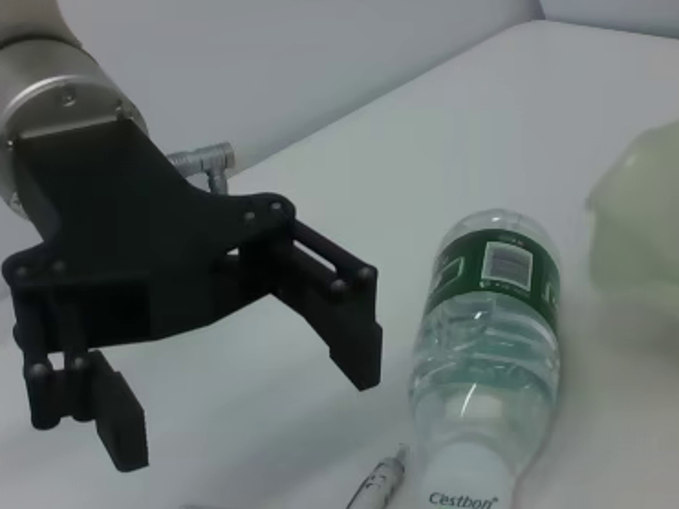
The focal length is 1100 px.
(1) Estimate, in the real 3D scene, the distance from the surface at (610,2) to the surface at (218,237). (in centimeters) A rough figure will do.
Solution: approx. 59 centimetres
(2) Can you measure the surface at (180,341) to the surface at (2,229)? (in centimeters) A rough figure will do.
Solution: approx. 25 centimetres
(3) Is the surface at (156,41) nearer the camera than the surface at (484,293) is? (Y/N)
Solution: N
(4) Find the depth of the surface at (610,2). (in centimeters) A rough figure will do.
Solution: approx. 84 centimetres
